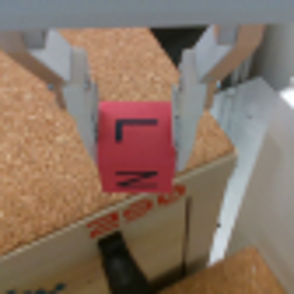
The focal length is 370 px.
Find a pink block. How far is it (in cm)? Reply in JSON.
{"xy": [138, 152], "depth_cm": 18.5}
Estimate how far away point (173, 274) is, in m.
0.463
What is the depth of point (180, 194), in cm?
28.7
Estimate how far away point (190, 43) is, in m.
0.866
